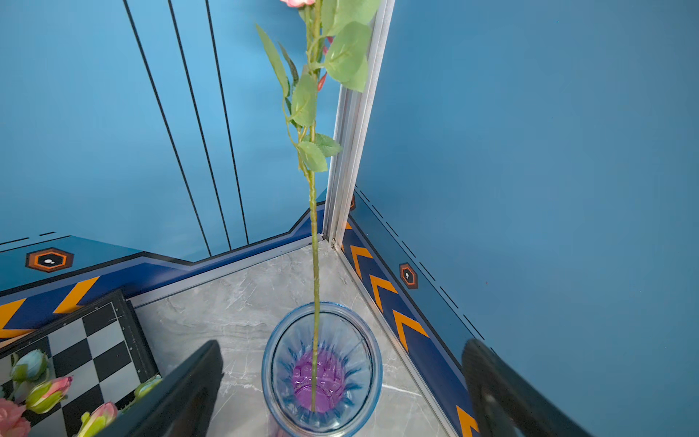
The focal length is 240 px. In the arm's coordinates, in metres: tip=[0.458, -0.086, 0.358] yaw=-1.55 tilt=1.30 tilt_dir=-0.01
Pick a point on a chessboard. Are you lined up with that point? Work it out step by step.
Chessboard: pixel (93, 343)
Spot straight below the gripper: (319, 426)
Error right in the image ≈ -0.315 m
Error up in the image ≈ 0.100 m
Image right, in the arm's axes = (cos(yaw), sin(yaw)) = (cos(-1.55), sin(-1.55)) = (0.021, -1.000)
Image up, in the arm's axes = (-sin(yaw), cos(yaw)) = (1.000, 0.021)
Move = error right × image right + error up × image up = -0.315 × (0.021, -1.000) + 0.100 × (1.000, 0.021) = (0.093, 0.317) m
Goal = tip + move = (0.458, -0.086) + (0.093, 0.317) = (0.551, 0.231) m
Distance to move = √(0.093² + 0.317²) = 0.330 m
Lined up (within 0.02 m)? 0.330 ≥ 0.02, so no
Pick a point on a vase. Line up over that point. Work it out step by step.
Vase: pixel (350, 367)
Spot straight below the gripper: (319, 426)
Error right in the image ≈ 0.027 m
Error up in the image ≈ 0.040 m
Image right, in the arm's axes = (cos(yaw), sin(yaw)) = (cos(-1.55), sin(-1.55)) = (0.021, -1.000)
Image up, in the arm's axes = (-sin(yaw), cos(yaw)) = (1.000, 0.021)
Move = error right × image right + error up × image up = 0.027 × (0.021, -1.000) + 0.040 × (1.000, 0.021) = (0.041, -0.026) m
Goal = tip + move = (0.458, -0.086) + (0.041, -0.026) = (0.499, -0.112) m
Distance to move = √(0.041² + (-0.026)²) = 0.049 m
Lined up before moving (within 0.02 m)? 0.049 ≥ 0.02, so no
